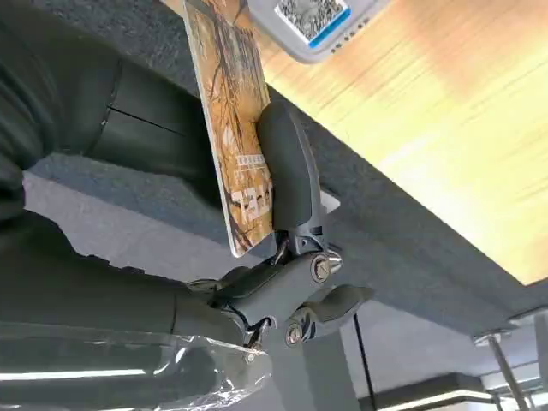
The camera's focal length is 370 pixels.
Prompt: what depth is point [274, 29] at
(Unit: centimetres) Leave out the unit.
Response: 15.3

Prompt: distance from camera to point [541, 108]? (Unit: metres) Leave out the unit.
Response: 0.236

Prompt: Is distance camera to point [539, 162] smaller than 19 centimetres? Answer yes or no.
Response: no

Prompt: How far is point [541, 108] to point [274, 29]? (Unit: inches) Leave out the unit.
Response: 7.6

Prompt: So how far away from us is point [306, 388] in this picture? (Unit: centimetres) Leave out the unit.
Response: 105.7

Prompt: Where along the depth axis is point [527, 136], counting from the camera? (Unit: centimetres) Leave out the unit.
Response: 25.6

